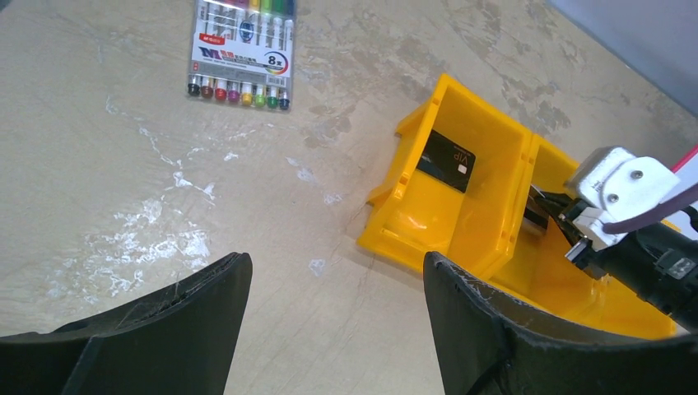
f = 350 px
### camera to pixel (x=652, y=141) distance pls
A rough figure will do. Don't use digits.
Twenty-three inches.

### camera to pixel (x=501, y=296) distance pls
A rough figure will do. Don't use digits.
Four inches.

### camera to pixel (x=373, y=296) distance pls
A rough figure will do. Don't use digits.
Fourteen inches.

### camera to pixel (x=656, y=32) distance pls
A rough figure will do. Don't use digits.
Twenty-two inches.

